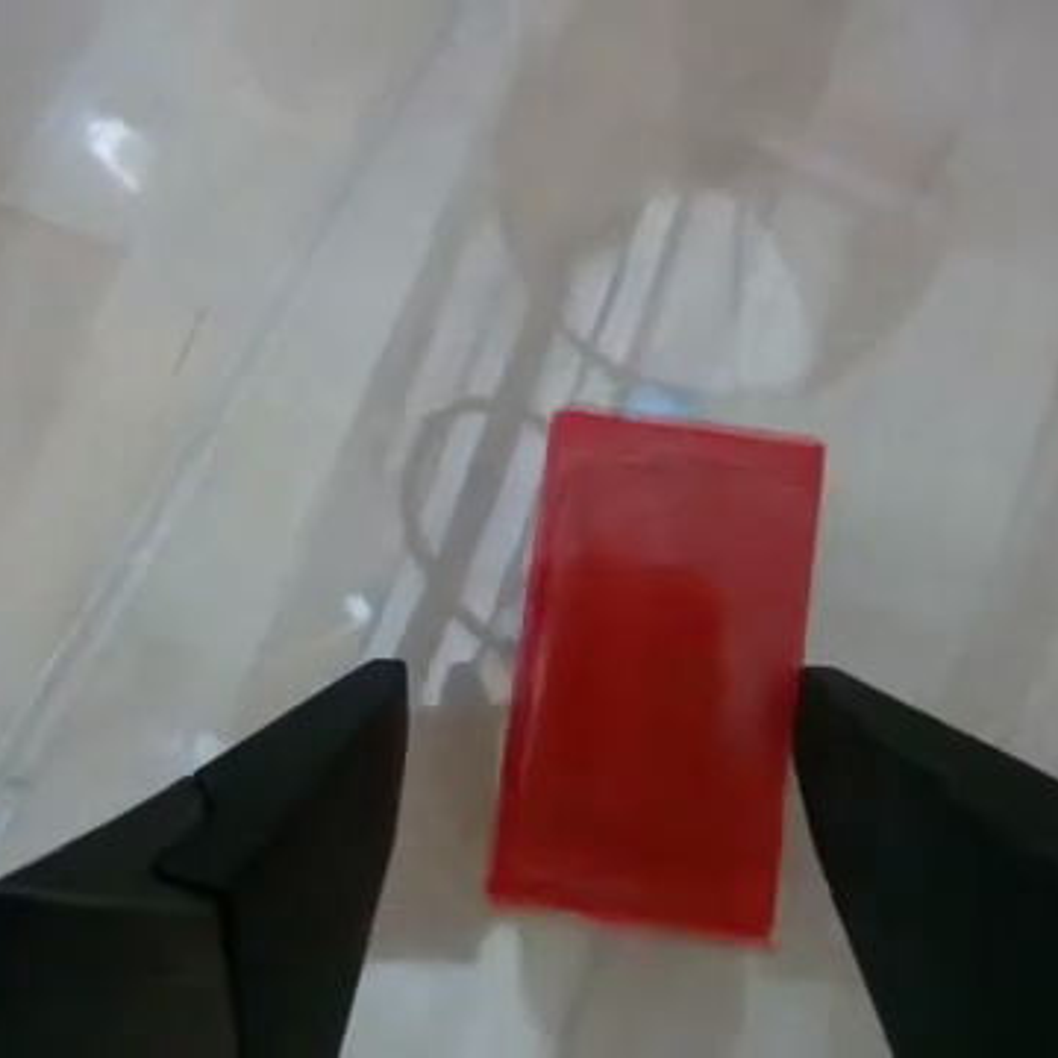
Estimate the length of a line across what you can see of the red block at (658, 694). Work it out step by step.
Physical size ~ 6.0 cm
Edges: (627, 927), (696, 423)
Size in the image = sqrt((696 - 627)**2 + (927 - 423)**2) = 509 px
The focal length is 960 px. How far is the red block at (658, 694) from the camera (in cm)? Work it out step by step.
Depth = focal length * physical size / size in the image = 960 * 6.0 / 509 = 11.3 cm
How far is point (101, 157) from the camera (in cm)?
15.6
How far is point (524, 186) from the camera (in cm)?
14.8
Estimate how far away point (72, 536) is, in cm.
14.7
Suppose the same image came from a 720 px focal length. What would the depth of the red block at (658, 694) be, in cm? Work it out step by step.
Depth = focal length * physical size / size in the image = 720 * 6.0 / 509 = 8.5 cm
